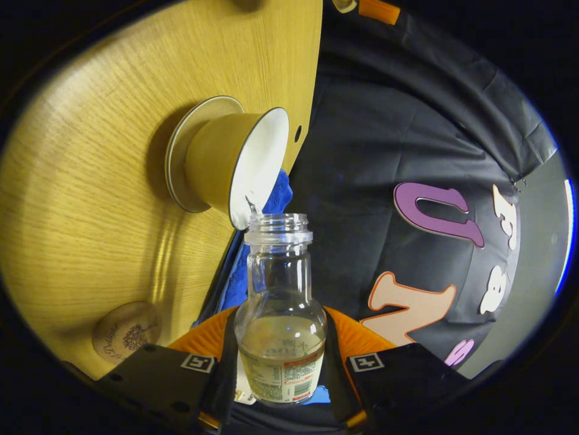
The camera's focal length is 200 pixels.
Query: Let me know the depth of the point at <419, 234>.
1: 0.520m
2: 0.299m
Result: 1
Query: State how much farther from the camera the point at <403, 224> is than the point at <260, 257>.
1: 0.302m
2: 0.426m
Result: 2
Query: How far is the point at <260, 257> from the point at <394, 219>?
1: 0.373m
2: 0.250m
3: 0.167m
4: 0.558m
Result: 4
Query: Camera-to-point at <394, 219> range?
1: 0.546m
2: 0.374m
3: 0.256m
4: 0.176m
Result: 1
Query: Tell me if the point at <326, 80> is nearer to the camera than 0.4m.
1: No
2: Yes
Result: 1
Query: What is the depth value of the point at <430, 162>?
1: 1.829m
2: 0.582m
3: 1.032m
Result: 2
